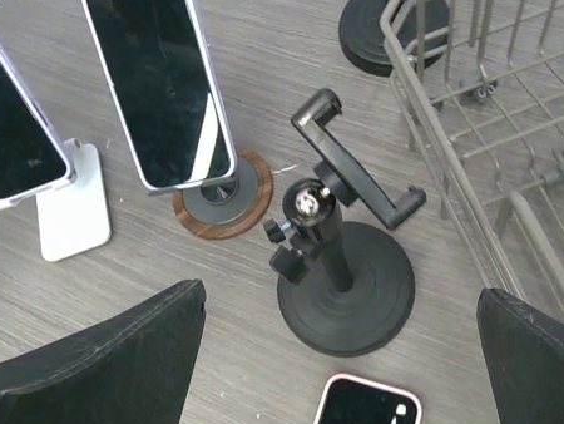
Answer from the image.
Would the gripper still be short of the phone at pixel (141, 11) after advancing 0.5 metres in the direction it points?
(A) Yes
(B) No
B
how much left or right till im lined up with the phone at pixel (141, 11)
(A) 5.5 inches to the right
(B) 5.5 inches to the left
B
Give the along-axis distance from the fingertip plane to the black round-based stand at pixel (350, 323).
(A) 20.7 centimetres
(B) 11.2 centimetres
B
